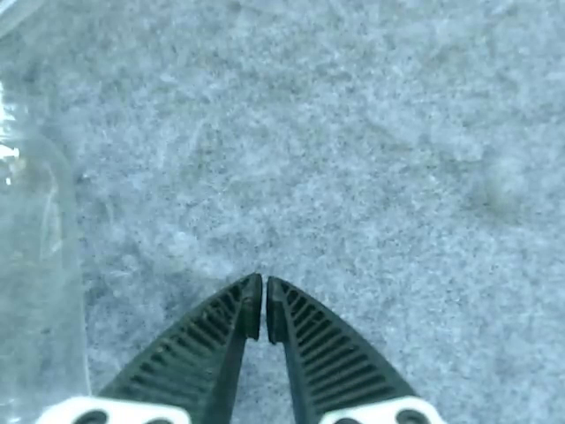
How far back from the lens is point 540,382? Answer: Somewhere near 12.9 cm.
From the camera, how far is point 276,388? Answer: The camera is 13.4 cm from point 276,388.
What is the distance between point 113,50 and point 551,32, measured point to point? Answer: ~16.6 cm
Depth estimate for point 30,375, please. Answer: Maybe 14.0 cm.
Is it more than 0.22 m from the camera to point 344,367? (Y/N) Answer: N.
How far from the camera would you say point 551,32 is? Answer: Roughly 14.6 cm.
